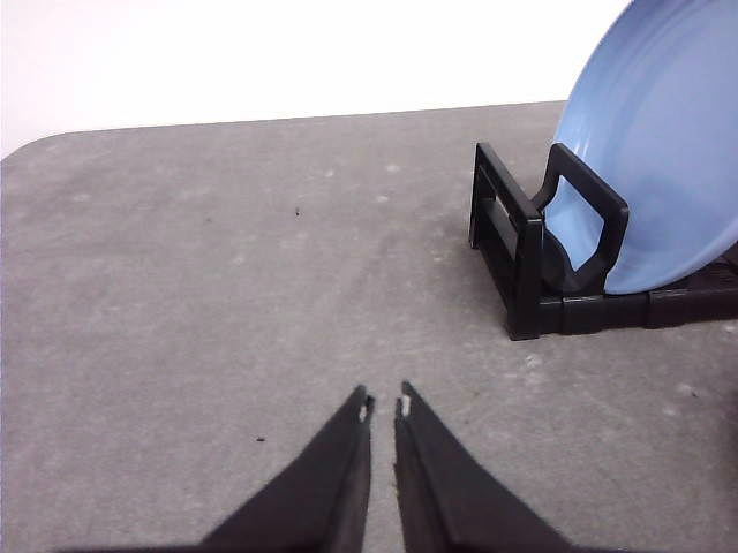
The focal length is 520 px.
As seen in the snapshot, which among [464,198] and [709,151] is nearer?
[709,151]

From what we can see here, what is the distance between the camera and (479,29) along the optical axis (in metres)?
0.676

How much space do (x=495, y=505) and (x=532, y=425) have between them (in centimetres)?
19.4

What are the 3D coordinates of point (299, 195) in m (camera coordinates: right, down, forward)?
(-0.081, -0.077, 0.502)

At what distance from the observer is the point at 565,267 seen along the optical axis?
12.92 inches

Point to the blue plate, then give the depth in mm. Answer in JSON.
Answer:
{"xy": [663, 151], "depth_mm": 325}

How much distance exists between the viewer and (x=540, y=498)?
0.225 meters

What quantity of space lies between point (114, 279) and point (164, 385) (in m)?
0.135

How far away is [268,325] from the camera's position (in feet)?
1.093

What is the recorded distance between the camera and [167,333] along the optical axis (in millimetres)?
330

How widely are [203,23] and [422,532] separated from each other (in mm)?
709

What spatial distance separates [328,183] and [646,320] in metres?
0.320

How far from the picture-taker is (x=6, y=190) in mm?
544

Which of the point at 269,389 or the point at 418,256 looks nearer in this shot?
the point at 269,389

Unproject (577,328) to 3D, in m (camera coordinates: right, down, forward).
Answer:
(0.115, 0.032, 0.312)

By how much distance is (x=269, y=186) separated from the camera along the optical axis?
1.713ft

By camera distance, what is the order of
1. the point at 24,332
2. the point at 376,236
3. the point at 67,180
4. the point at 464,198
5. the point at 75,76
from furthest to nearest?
the point at 75,76 → the point at 67,180 → the point at 464,198 → the point at 376,236 → the point at 24,332

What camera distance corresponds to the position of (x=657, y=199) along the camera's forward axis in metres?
0.321
